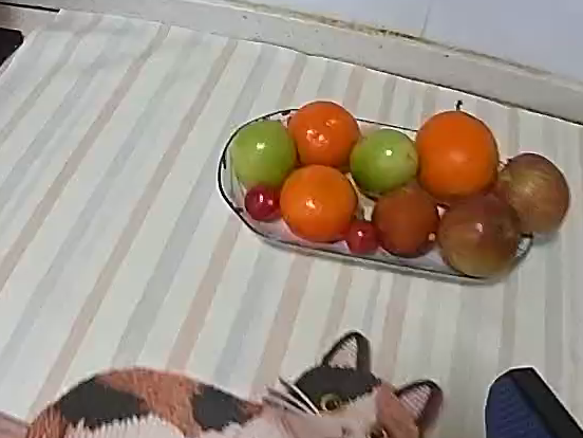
The width of the orange at pixel (321, 202) is sixty-one millimetres.
The direct distance between the fruit plate at pixel (427, 265) and the small red tomato at pixel (262, 207) works out to one hundred forty-five millimetres.
The small red tomato at pixel (262, 207) appears at a camera distance of five hundred nineteen millimetres.
